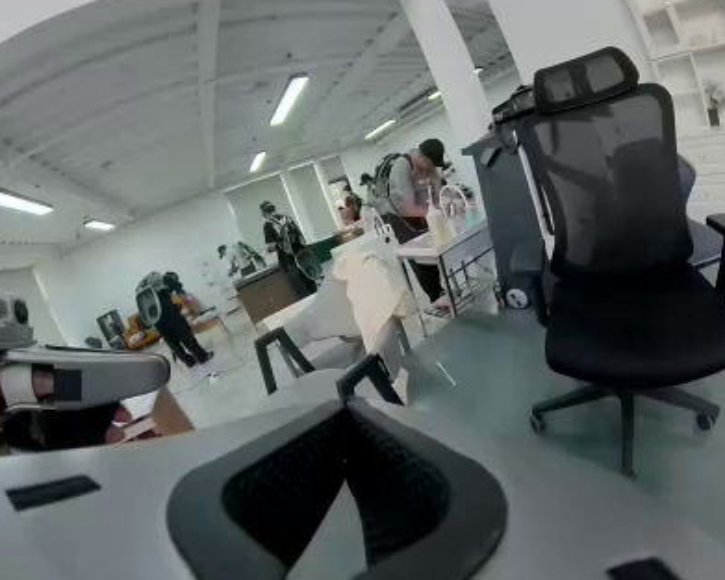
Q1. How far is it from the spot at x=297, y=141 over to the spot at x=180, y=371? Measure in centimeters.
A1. roughly 437.6 cm

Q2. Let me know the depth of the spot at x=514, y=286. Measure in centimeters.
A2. roughly 159.3 cm

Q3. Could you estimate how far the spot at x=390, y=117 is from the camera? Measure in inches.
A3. roughly 196.2 in

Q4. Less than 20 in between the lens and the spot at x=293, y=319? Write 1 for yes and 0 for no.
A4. 0

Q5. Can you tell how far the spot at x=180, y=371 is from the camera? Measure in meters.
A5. roughly 3.340 m

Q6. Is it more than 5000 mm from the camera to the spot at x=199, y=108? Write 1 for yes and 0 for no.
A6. 0

